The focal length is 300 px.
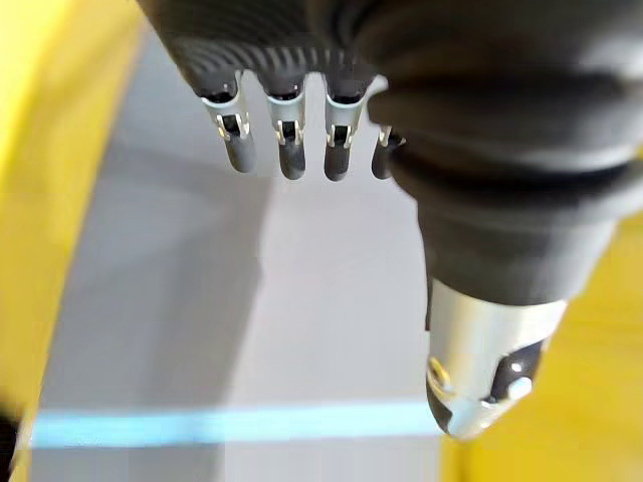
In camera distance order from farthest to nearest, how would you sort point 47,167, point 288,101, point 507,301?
point 47,167
point 288,101
point 507,301

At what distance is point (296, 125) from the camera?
15.3 centimetres

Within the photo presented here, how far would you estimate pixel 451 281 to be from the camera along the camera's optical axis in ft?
0.26

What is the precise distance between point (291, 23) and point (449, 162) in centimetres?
5.3

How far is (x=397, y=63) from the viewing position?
0.208ft

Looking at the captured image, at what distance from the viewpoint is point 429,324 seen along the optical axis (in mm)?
105

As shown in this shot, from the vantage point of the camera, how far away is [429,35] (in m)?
0.06

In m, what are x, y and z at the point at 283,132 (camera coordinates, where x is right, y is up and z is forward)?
(-0.024, 0.061, 0.158)

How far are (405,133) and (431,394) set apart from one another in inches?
4.59

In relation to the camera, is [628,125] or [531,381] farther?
[531,381]

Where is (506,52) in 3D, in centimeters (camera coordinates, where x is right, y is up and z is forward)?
(2.9, 3.3, 5.1)

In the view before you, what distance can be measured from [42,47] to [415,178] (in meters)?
0.26

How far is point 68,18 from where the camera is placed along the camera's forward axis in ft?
0.66

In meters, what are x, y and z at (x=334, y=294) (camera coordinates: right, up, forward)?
(0.006, -0.076, 0.509)

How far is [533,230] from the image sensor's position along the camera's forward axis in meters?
0.06

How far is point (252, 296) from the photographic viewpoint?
47.1 cm

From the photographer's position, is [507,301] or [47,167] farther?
[47,167]

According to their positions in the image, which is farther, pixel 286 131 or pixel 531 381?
pixel 286 131

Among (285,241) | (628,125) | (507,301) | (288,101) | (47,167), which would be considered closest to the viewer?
(628,125)

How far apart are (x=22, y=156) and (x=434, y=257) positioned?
0.27 m

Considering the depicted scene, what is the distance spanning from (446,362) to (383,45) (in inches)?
3.52

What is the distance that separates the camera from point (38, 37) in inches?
7.27

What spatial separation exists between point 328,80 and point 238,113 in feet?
0.23
